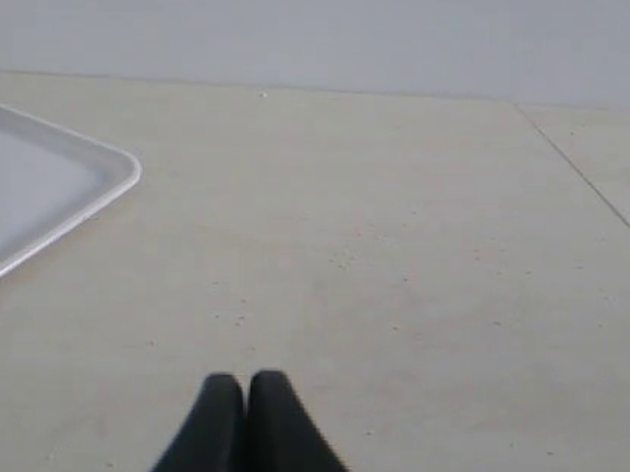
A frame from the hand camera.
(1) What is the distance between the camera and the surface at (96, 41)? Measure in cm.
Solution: roughly 62.6 cm
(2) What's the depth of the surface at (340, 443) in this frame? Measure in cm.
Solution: roughly 34.9 cm
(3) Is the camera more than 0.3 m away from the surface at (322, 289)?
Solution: yes
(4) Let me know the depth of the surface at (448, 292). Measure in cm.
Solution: roughly 46.1 cm
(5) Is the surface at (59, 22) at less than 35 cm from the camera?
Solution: no
